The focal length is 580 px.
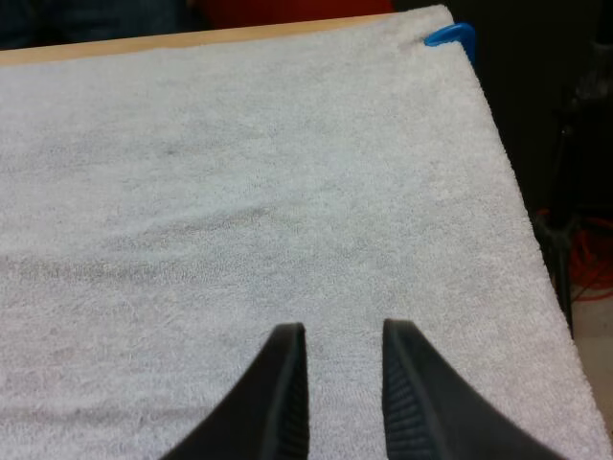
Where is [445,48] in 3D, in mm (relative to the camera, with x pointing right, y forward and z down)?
(140, 623, -202)

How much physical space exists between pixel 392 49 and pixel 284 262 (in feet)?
1.031

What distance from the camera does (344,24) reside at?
0.682m

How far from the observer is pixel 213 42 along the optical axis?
67.7 centimetres

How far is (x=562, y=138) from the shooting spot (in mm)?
823

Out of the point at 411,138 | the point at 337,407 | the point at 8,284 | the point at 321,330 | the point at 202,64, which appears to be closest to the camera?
the point at 337,407

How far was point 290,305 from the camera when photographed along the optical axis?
40.4 centimetres

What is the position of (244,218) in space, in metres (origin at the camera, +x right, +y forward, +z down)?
(-0.055, 0.468, -0.016)

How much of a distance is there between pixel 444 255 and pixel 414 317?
6.0 cm

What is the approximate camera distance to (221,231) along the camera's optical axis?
460mm

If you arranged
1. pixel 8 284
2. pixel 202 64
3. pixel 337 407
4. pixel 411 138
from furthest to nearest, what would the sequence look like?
pixel 202 64
pixel 411 138
pixel 8 284
pixel 337 407

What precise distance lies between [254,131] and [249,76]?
0.328 feet

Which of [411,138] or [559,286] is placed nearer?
[411,138]

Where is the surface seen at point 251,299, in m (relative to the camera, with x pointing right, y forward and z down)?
(-0.044, 0.410, 0.043)

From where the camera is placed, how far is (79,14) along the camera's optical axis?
29.67 inches

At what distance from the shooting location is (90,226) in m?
0.477

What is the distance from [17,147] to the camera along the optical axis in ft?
1.848

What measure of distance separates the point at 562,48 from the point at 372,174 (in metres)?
0.659

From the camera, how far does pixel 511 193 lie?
46.3cm

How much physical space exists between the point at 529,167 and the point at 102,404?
101.2cm

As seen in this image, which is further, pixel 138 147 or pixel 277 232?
pixel 138 147

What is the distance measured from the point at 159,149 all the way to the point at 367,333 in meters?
0.279

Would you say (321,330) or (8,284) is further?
(8,284)
